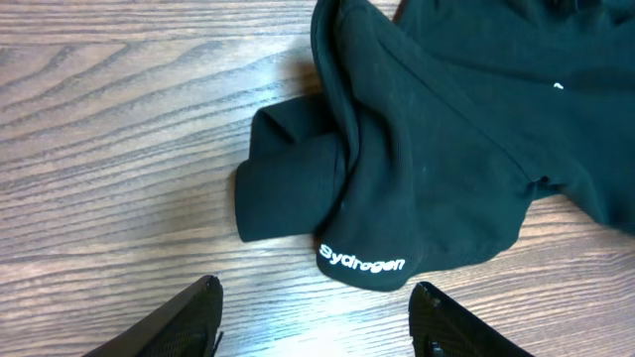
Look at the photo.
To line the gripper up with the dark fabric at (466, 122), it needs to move 94 mm right.
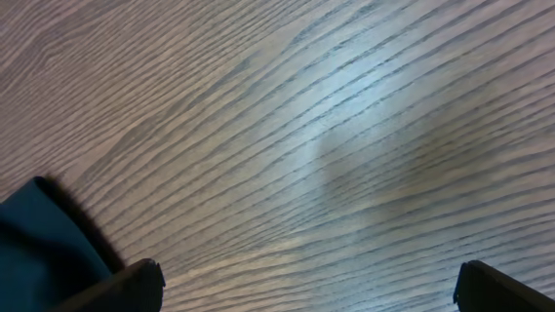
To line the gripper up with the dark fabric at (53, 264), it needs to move 231 mm left.
